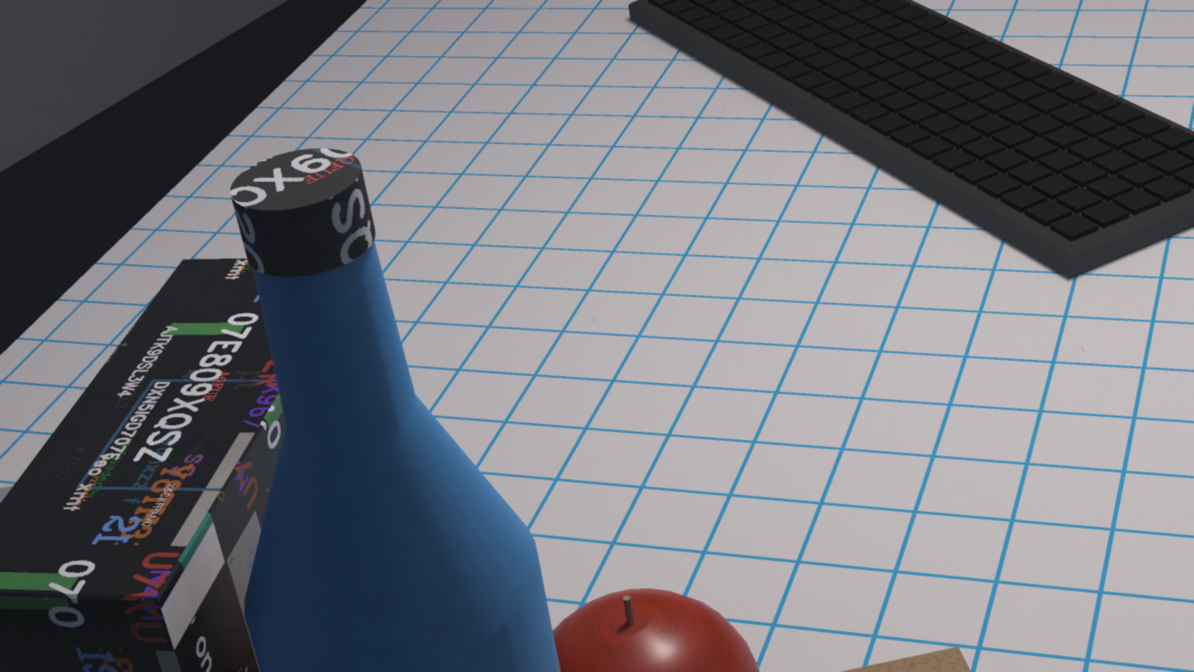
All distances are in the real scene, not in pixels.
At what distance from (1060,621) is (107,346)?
512mm

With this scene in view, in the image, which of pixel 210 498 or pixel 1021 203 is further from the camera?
pixel 1021 203

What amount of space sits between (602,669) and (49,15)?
306.2 cm

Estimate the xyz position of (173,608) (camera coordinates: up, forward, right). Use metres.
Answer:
(-0.068, 0.499, -0.106)

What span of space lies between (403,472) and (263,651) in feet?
0.199

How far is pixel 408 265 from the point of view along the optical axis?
3.429 ft

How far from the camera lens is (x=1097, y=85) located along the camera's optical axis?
1.116 metres

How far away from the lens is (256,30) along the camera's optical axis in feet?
12.656

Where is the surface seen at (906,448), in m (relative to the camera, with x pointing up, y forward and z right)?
(-0.048, 0.846, 0.131)

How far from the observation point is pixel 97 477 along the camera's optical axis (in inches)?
21.27

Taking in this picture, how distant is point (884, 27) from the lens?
3.876ft

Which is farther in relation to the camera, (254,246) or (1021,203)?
(1021,203)

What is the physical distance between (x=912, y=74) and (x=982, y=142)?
3.82 inches

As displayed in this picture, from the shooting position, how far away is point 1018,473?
32.31 inches

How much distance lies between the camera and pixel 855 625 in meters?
0.754

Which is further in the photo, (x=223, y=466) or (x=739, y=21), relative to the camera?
(x=739, y=21)

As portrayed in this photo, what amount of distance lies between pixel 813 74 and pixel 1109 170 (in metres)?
0.206

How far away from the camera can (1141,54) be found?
114.3 cm

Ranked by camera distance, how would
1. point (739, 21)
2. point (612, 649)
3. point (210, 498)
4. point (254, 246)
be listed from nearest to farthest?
point (254, 246) < point (210, 498) < point (612, 649) < point (739, 21)

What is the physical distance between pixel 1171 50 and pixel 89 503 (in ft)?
2.606

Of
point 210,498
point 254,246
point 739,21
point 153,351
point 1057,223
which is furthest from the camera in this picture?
point 739,21

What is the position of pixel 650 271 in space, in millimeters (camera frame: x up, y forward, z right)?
(32, 1005, 27)

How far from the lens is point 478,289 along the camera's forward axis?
101.3 centimetres
